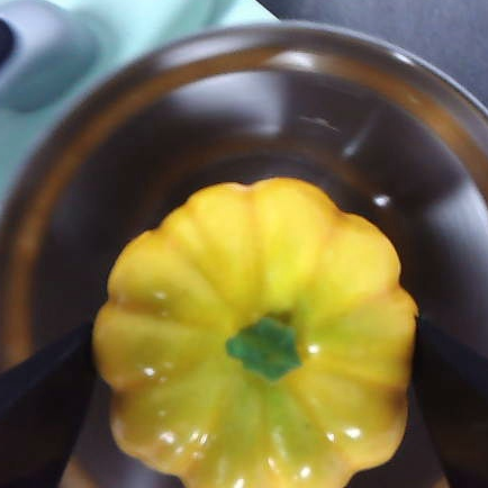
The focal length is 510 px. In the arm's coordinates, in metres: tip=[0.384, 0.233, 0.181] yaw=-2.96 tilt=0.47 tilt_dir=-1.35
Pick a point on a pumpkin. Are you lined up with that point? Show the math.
Pumpkin: at (259, 327)
Where the gripper would land: (255, 338)
Offset right in the picture ≈ 0.001 m
Offset up in the picture ≈ 0.006 m
Picture right, in the arm's axes = (cos(yaw), sin(yaw)) = (cos(-2.96), sin(-2.96)) = (-0.984, -0.181)
Picture up, in the arm's axes = (-sin(yaw), cos(yaw)) = (0.181, -0.984)
Move = offset right × picture right + offset up × picture up = 0.001 × (-0.984, -0.181) + 0.006 × (0.181, -0.984) = (0.000, -0.006) m
New position = tip + move = (0.384, 0.233) + (0.000, -0.006) = (0.384, 0.227) m
Distance to move = √(0.000² + (-0.006)²) = 0.006 m
Lined up (within 0.02 m)? 0.006 < 0.02, so yes
